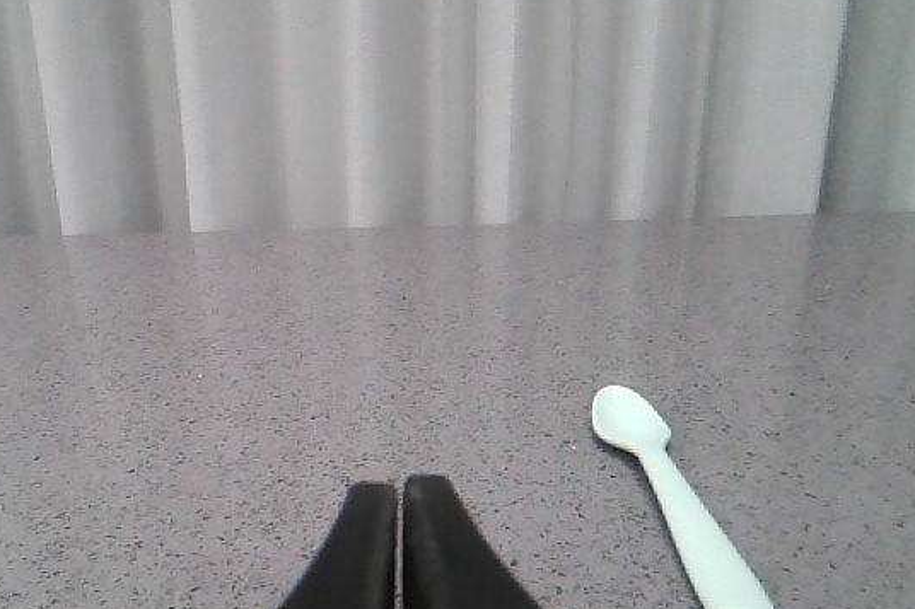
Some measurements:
fingers to the spoon at x=733, y=597 how far
Answer:
7.8 inches.
